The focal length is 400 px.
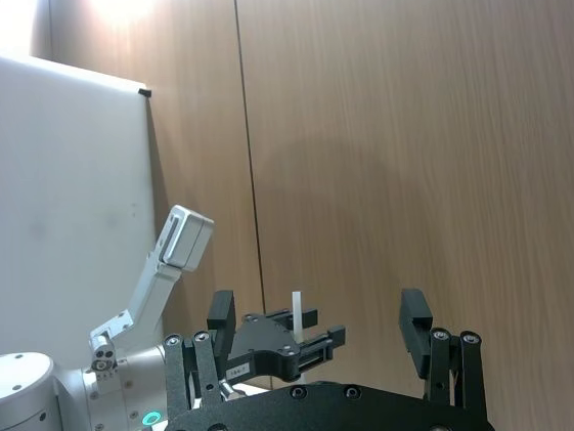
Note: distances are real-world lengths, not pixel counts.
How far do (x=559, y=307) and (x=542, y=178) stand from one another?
0.142 meters

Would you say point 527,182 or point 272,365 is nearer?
point 272,365

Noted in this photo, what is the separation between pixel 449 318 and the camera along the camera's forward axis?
515mm

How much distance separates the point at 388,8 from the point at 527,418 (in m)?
0.548

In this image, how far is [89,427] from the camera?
0.290m

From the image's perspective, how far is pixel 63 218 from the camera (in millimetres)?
811

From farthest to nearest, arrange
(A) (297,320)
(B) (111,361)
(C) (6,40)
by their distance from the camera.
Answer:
(C) (6,40)
(A) (297,320)
(B) (111,361)

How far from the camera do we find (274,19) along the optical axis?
0.695m

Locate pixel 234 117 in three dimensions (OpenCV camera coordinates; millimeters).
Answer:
(-101, -190, 777)

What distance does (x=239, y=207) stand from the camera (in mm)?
782

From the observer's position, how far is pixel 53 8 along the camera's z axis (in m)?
1.413

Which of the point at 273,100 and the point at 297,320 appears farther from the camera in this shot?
the point at 273,100

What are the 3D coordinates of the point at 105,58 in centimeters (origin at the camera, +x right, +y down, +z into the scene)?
(-52.0, -45.0, 114.6)

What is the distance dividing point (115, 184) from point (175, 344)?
2.729 feet

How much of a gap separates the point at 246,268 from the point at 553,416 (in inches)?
20.37

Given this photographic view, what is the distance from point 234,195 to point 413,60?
0.411 metres

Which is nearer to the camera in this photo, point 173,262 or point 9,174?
point 173,262

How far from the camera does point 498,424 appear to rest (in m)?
0.480

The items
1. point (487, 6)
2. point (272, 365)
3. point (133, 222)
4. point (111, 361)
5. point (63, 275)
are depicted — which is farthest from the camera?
point (133, 222)

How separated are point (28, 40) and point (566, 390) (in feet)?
6.358

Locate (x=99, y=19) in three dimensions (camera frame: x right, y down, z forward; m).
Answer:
(-0.545, -0.570, 1.159)

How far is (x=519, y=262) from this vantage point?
45.7 cm

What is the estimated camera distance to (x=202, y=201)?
34.04 inches
